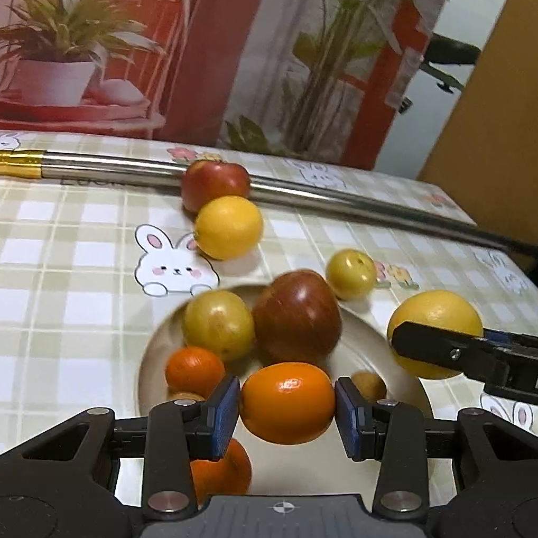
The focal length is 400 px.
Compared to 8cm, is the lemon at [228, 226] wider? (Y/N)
N.
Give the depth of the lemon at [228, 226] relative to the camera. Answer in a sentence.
The lemon at [228, 226] has a depth from the camera of 32.2cm.
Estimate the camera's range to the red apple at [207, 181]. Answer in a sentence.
The estimated depth of the red apple at [207, 181] from the camera is 35.4cm.
